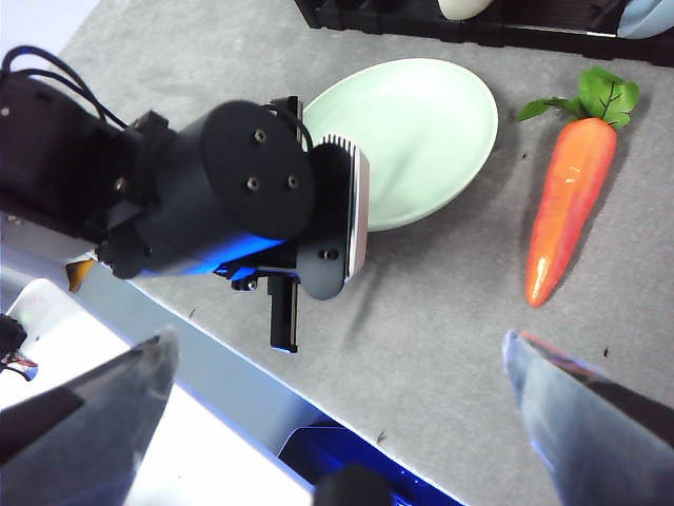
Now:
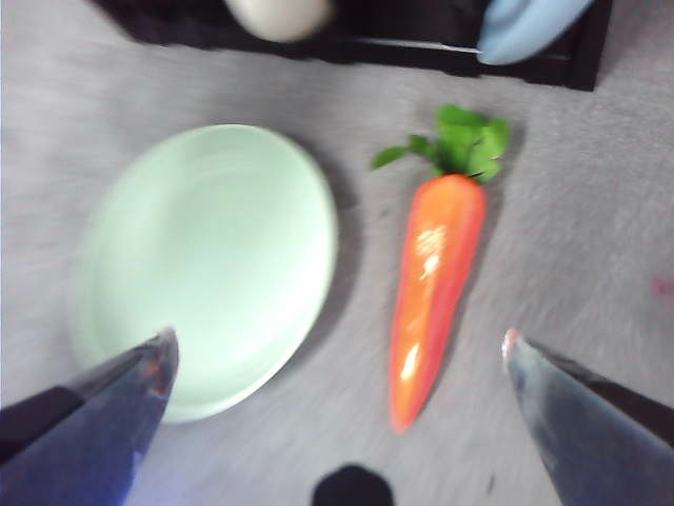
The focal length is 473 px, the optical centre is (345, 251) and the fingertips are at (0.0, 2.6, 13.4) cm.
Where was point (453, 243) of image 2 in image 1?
[589, 168]
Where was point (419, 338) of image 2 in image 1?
[555, 237]
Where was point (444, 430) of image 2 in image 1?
[568, 313]
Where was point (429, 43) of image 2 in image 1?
[573, 30]
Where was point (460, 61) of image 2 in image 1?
[599, 44]
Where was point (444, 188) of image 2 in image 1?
[586, 126]
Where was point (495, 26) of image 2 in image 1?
[632, 17]
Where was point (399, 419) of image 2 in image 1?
[532, 298]
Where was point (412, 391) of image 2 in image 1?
[544, 279]
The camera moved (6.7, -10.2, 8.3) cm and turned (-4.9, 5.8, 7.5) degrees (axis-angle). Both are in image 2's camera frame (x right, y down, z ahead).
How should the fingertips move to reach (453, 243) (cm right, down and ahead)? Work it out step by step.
Same point in image 1: (589, 168)
Lens distortion: small
With the camera's turn undone = (589, 168) rotated by (4.9, -5.8, -7.5) degrees = (521, 103)
Disparity in y = 103 - 243 = -140 px
Pixels from centre = 103 - 251 = -148 px
Depth = (focal length · move down - pixels from centre · move ahead) / disparity = (473 · (-10.2) - (-148) · 8.3) / (-140) = (-4824.6 - (-1228.4)) / (-140) = -3596.2 / (-140) = 25.7 cm
Right of the camera = (x - centre x) · depth / focal length = (453 - 345) · 25.7 / 473 = 5.9 cm
Down from the camera = (y - centre y) · depth / focal length = (243 - 251) · 25.7 / 473 = -0.4 cm
Offset = (right, down, depth) - fingertips = (5.9, -0.4, 25.7) - (0.0, 2.6, 13.4) = (5.9, -3.0, 12.3) cm
Would the fingertips close on that exact spot? no
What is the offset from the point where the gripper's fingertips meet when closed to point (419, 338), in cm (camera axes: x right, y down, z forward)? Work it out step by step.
Same point in image 1: (555, 237)
Lens distortion: small
With the camera's turn undone = (555, 237) rotated by (4.9, -5.8, -7.5) degrees = (496, 174)
Disparity in y = 174 - 338 = -164 px
Pixels from centre = 174 - 251 = -77 px
Depth = (focal length · move down - pixels from centre · move ahead) / disparity = (473 · (-10.2) - (-77) · 8.3) / (-164) = (-4824.6 - (-639.1)) / (-164) = -4185.5 / (-164) = 25.5 cm
Right of the camera = (x - centre x) · depth / focal length = (419 - 345) · 25.5 / 473 = 4.0 cm
Down from the camera = (y - centre y) · depth / focal length = (338 - 251) · 25.5 / 473 = 4.7 cm
Offset = (right, down, depth) - fingertips = (4.0, 4.7, 25.5) - (0.0, 2.6, 13.4) = (4.0, 2.1, 12.1) cm
Would the fingertips close on that exact spot? no
